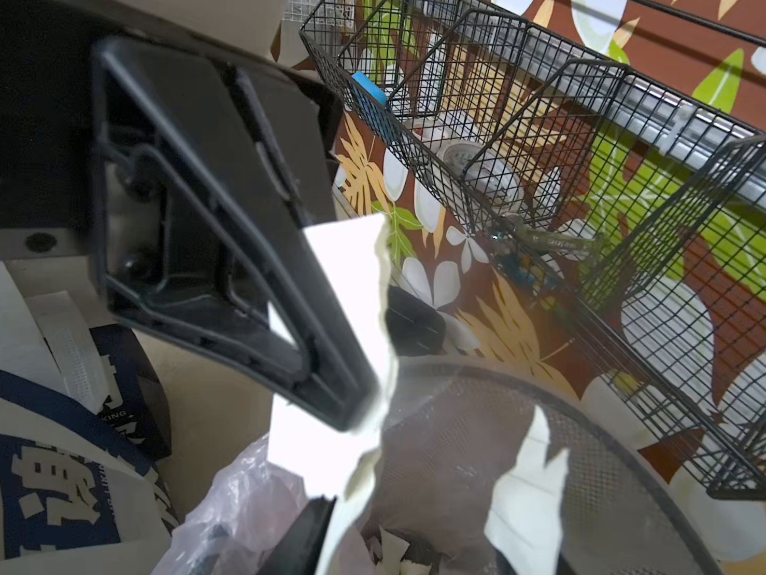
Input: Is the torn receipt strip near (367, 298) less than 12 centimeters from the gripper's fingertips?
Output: yes
